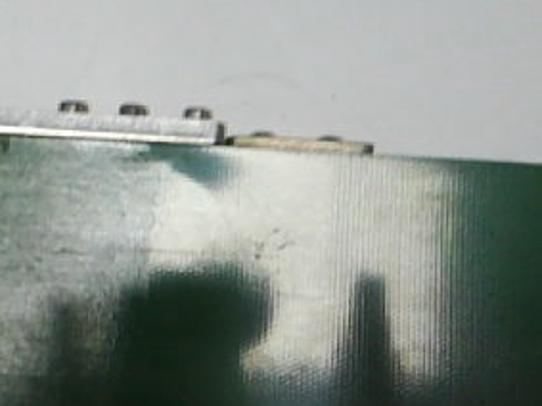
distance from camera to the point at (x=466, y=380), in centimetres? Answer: 20.2 centimetres
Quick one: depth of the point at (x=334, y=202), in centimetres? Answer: 20.4 centimetres
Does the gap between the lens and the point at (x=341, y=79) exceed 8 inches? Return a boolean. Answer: True
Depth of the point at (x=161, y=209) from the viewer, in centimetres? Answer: 20.1 centimetres
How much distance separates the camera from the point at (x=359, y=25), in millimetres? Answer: 279 millimetres
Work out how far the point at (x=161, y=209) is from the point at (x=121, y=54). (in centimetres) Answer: 8.8 centimetres
